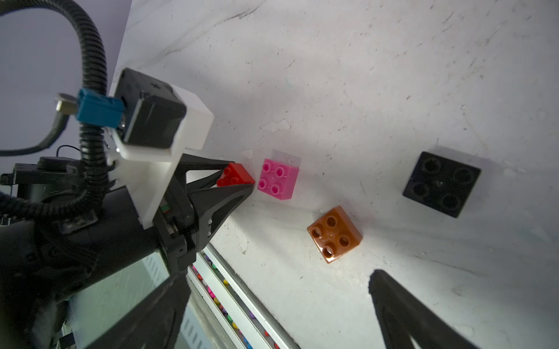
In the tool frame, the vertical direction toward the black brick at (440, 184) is up.
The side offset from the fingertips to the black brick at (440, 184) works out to 105 mm to the right.
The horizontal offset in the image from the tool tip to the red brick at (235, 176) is 46 mm to the left.
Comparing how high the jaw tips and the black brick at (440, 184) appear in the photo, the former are lower.
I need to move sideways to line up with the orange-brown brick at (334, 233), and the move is 47 mm to the right.
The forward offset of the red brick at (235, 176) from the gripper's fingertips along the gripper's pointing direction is 129 mm.
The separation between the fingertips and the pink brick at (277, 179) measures 105 mm.
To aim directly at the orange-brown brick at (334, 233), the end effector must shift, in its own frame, down.
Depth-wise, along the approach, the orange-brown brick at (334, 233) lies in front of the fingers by 59 mm.
